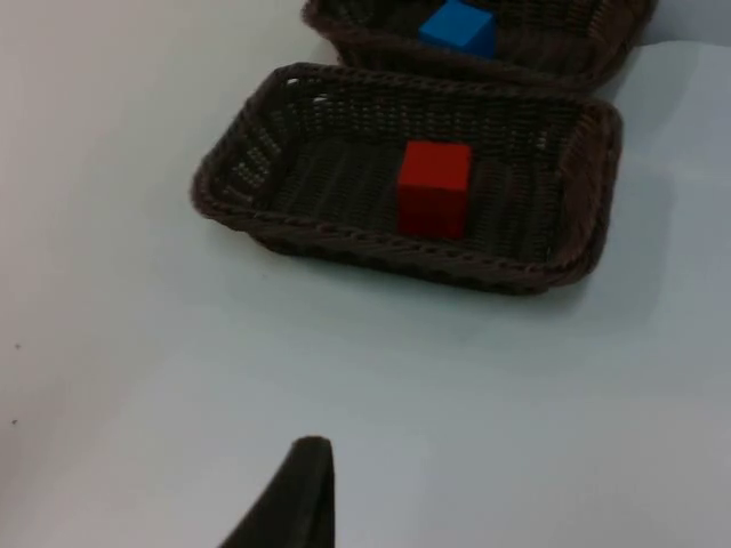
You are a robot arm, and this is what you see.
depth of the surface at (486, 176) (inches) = 22.1
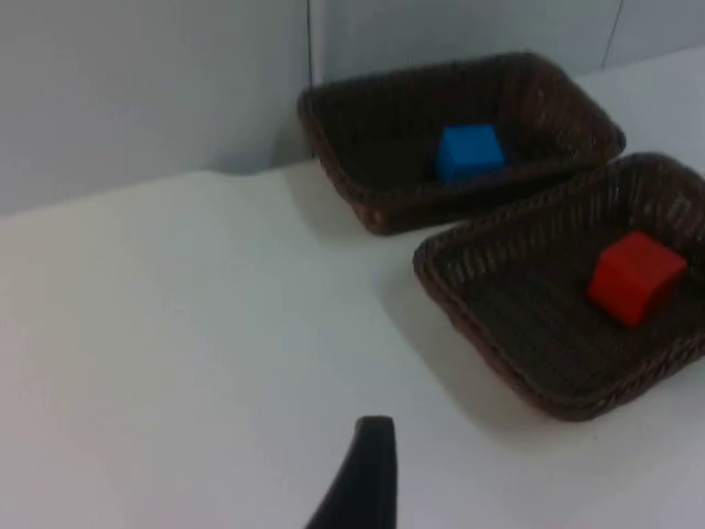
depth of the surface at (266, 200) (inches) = 27.0
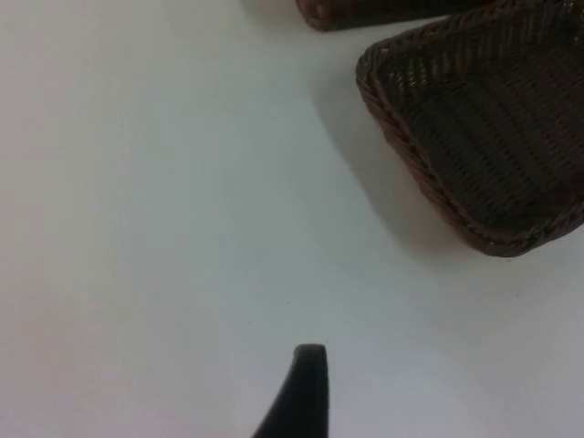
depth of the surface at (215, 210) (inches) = 17.0
